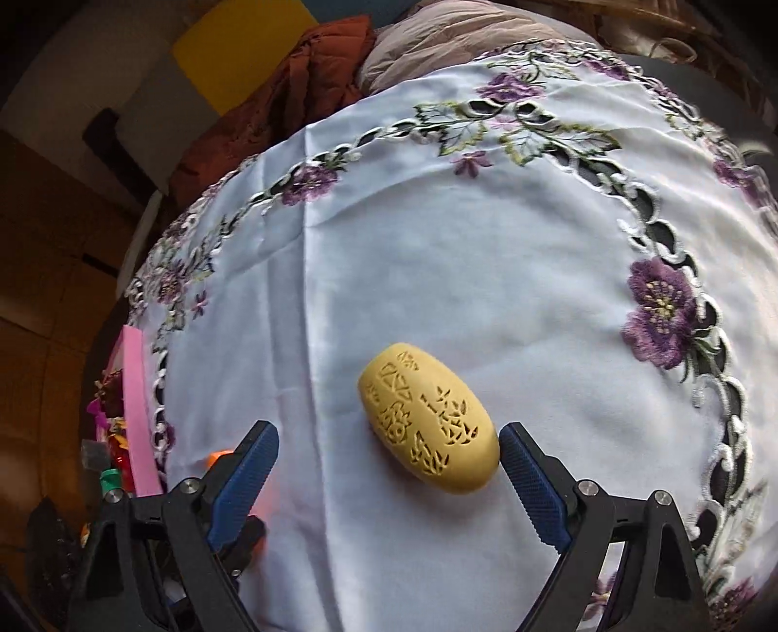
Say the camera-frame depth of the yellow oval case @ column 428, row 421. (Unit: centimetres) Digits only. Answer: 11.0
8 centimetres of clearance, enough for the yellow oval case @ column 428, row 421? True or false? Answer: True.
